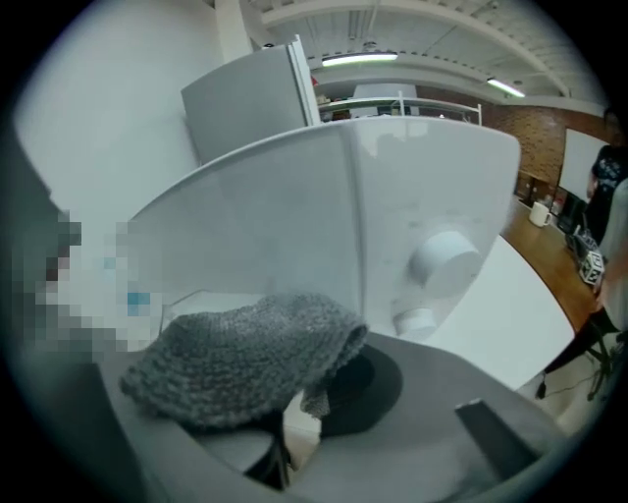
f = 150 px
1. Tell me how far into the scene pixel (233, 149) sits, measured from the camera.
19.9 inches
2. Tell me how far into the scene pixel (299, 125) sits, measured from the camera.
18.8 inches
3. Tell me how far into the scene pixel (225, 125) sits, measured from the camera.
17.5 inches
4. Tell me how far into the scene pixel (294, 116) sits, measured from the camera.
18.0 inches
5. Tell me how far into the scene pixel (266, 128) sits, measured from the camera.
18.7 inches
6. Tell me how far into the scene pixel (238, 123) sits, measured from the camera.
17.7 inches
